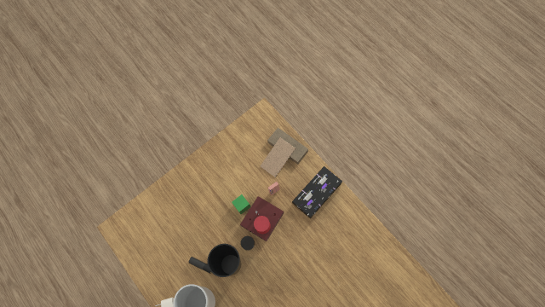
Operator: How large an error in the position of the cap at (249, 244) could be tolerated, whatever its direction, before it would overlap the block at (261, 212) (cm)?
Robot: 1.1
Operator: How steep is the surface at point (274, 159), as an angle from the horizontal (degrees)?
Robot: 19
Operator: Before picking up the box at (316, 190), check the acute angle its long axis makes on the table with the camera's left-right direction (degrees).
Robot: 48
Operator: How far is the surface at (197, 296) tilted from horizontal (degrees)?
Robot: 0
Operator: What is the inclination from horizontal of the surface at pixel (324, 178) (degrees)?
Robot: 0
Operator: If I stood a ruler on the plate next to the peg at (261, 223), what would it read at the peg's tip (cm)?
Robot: 3.7
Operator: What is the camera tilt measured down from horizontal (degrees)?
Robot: 70
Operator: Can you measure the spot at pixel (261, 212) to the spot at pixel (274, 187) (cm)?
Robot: 7.8
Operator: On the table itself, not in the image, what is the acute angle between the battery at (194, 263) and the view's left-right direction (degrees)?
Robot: 25
